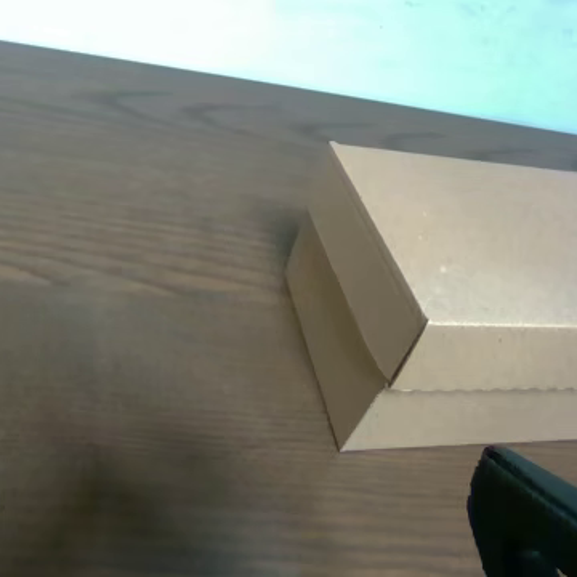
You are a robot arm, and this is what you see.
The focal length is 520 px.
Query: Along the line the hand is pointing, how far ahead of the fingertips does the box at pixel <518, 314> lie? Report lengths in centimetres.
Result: Around 11.0 centimetres.
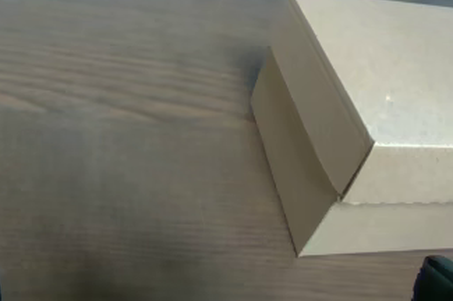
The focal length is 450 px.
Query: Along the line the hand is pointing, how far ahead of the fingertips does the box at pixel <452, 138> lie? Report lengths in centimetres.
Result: Around 11.0 centimetres.
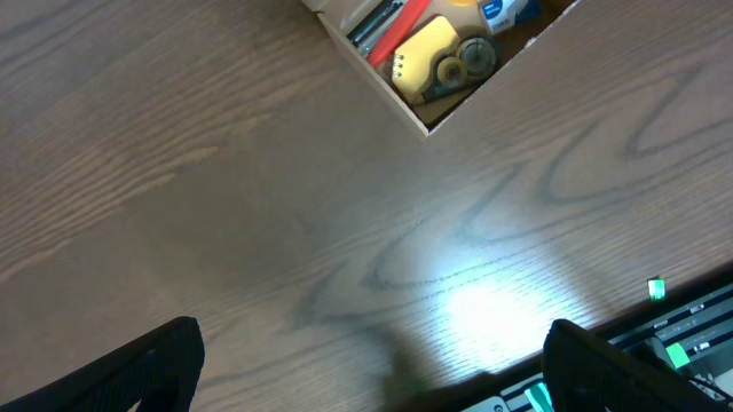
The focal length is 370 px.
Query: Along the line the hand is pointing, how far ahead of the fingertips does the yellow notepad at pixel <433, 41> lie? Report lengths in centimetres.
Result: Around 33.7 centimetres.
